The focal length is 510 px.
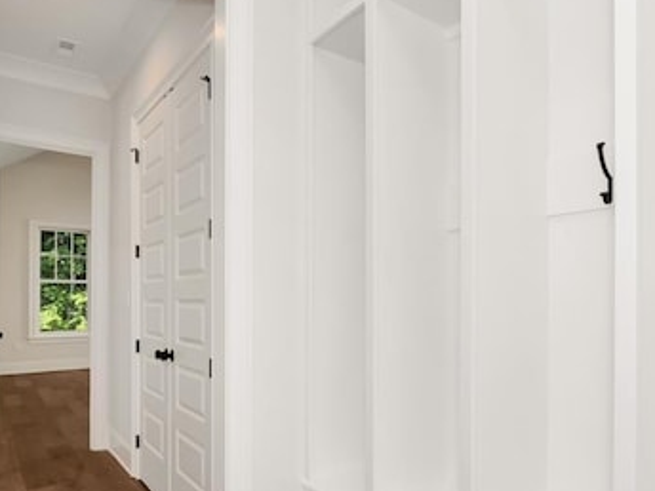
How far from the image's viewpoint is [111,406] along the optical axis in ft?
13.4

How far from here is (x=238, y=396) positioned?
192cm

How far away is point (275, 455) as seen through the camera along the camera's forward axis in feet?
6.46

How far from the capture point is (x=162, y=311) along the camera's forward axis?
3177mm

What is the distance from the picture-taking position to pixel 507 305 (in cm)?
140

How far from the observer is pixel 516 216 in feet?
4.78

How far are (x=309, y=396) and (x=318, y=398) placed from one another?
4cm

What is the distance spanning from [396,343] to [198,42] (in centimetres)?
200

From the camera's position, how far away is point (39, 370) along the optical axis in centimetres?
826

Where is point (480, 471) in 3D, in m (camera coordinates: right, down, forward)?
(0.42, 0.61, 1.29)

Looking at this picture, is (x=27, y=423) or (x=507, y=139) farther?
(x=27, y=423)

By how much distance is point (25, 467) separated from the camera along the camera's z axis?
149 inches

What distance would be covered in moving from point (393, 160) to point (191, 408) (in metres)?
1.75

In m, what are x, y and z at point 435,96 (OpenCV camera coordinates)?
(0.41, -0.54, 1.93)

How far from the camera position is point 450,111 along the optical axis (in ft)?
6.50

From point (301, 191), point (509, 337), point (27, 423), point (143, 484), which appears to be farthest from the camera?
point (27, 423)

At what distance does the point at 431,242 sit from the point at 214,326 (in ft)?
3.02

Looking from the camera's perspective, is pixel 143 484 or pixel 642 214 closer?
pixel 642 214

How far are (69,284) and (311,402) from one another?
7770 millimetres

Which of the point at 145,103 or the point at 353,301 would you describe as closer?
the point at 353,301

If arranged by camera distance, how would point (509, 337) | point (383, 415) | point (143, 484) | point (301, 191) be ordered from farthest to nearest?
1. point (143, 484)
2. point (301, 191)
3. point (383, 415)
4. point (509, 337)

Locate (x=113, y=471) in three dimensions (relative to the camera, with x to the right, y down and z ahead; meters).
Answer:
(-1.48, 1.60, 3.66)

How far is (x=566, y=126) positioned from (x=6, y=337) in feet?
28.2
